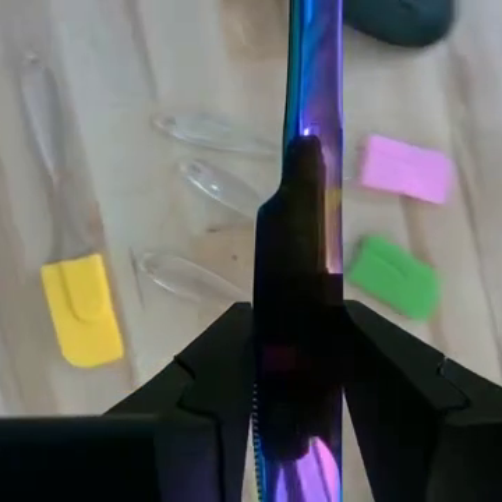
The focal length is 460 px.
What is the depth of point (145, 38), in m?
0.257
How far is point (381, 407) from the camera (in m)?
0.077
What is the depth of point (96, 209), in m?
0.251
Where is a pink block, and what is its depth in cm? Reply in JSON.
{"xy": [406, 169], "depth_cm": 28.1}
